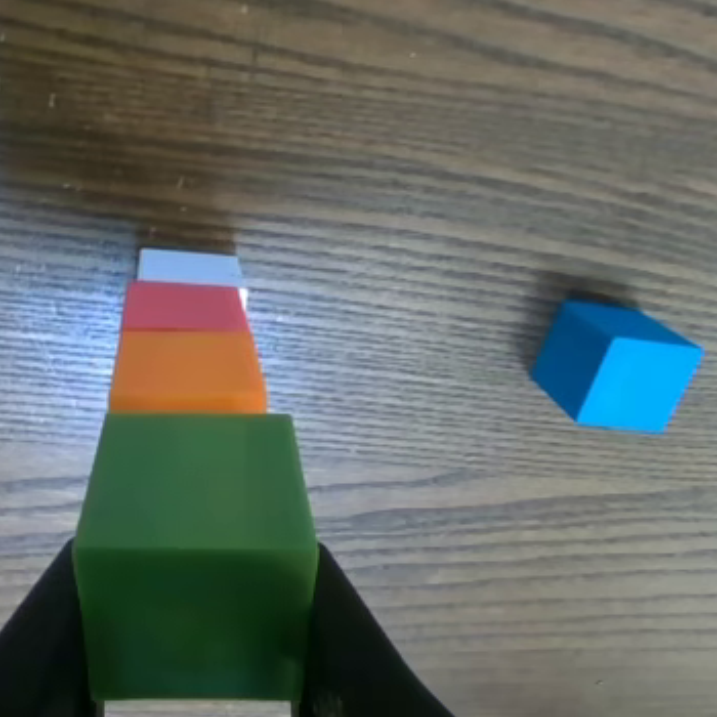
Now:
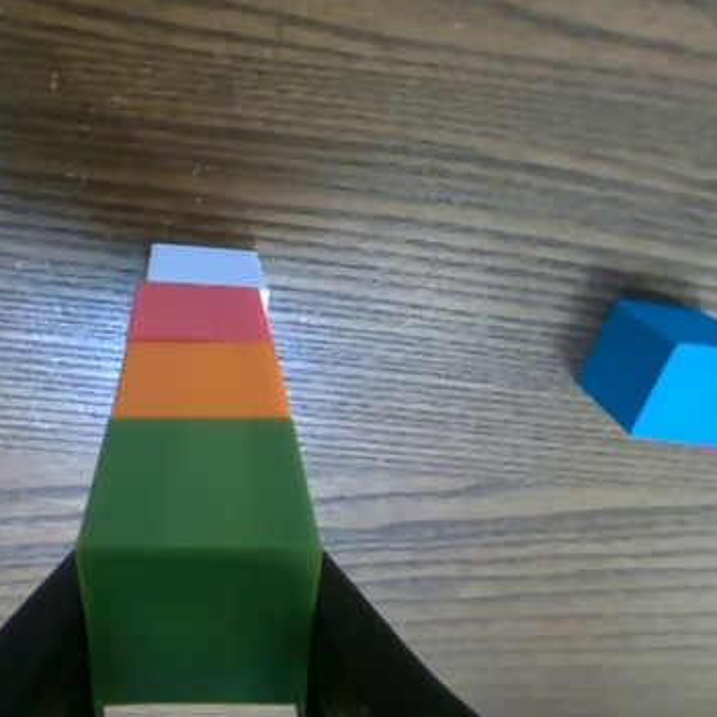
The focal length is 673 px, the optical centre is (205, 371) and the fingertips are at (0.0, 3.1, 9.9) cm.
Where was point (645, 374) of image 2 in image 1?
[587, 368]
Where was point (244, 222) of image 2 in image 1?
[225, 229]
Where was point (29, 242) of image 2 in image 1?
[28, 247]
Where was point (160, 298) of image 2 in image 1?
[150, 295]
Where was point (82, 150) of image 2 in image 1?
[78, 164]
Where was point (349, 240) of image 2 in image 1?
[320, 246]
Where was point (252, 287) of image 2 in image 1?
[233, 287]
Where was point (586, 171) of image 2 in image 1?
[531, 184]
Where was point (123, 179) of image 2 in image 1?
[115, 190]
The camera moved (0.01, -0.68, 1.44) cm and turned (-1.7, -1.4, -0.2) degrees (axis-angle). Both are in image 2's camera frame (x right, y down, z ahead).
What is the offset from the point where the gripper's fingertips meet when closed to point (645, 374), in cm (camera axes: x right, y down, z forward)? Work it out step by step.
Same point in image 1: (587, 368)
Lens distortion: small
Corrected for the turn = (587, 368) rotated by (1.7, 1.4, 0.2) degrees = (609, 349)
Disparity in x = 609 - 645 = -36 px
Pixels from centre = 609 - 205 = 404 px
Depth = (focal length × move right - pixels from centre × move ahead) / disparity = (673 × 0.01 - 404 × 1.44) / (-36) = (6.73 - 581.76) / (-36) = -575.03 / (-36) = 16.0 cm
Right of the camera = (x - centre x) × depth / focal length = (645 - 205) × 16.0 / 673 = 10.5 cm
Down from the camera = (y - centre y) × depth / focal length = (374 - 371) × 16.0 / 673 = 0.1 cm
From the fingertips = (right, down, depth) - fingertips = (10.5, 0.1, 16.0) - (0.0, 3.1, 9.9) = (10.5, -3.0, 6.1) cm
Between the fingers? no
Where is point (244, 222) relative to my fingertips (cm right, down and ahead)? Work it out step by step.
Same point in image 1: (225, 229)
Lens distortion: small
Corrected for the turn = (225, 229) rotated by (1.7, 1.4, 0.2) degrees = (242, 208)
Disparity in y = 208 - 222 = -14 px
Pixels from centre = 208 - 371 = -163 px
Depth = (focal length × move down - pixels from centre × move ahead) / disparity = (673 × (-0.68) - (-163) × 1.44) / (-14) = (-457.64 - (-234.72)) / (-14) = -222.92 / (-14) = 15.9 cm
Right of the camera = (x - centre x) × depth / focal length = (244 - 205) × 15.9 / 673 = 0.9 cm
Down from the camera = (y - centre y) × depth / focal length = (222 - 371) × 15.9 / 673 = -3.5 cm
From the fingertips = (right, down, depth) - fingertips = (0.9, -3.5, 15.9) - (0.0, 3.1, 9.9) = (0.9, -6.6, 6.0) cm
Between the fingers? no
